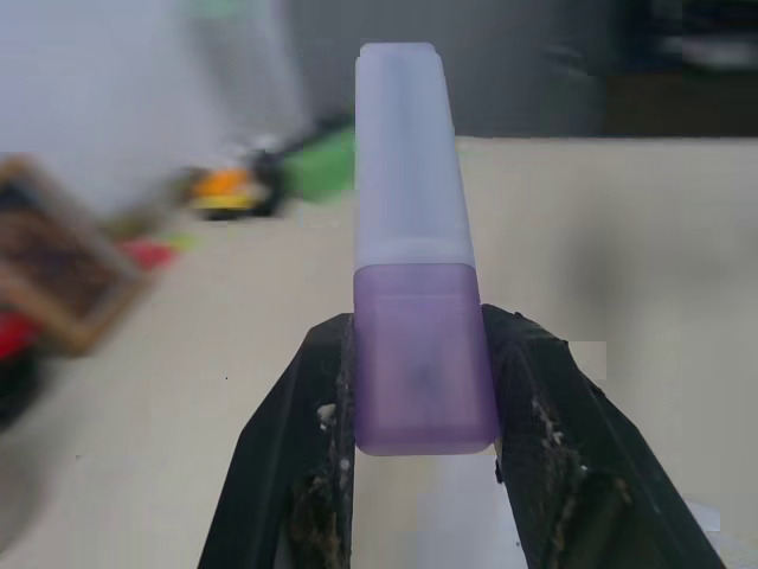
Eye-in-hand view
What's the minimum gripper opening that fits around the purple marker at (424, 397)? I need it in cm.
around 2.6 centimetres
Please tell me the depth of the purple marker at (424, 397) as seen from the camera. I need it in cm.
around 8.5 centimetres
